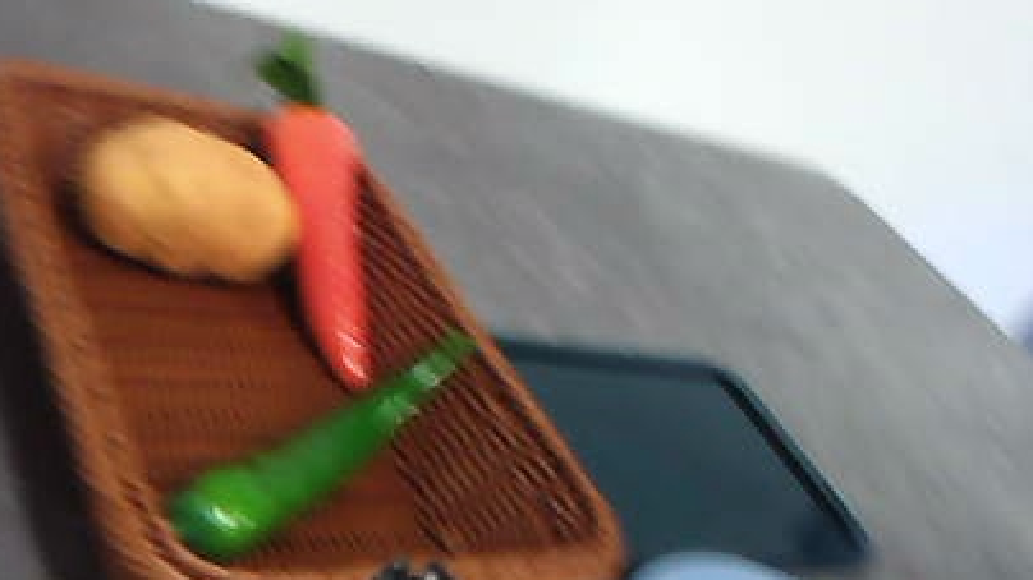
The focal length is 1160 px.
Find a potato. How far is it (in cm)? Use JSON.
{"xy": [185, 198], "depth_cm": 47.3}
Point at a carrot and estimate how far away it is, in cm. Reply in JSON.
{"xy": [323, 215], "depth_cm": 51.4}
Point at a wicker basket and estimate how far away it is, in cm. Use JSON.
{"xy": [141, 525], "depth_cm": 32.1}
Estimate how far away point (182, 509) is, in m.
0.364
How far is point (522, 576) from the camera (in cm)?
38.0
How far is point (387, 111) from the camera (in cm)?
79.9
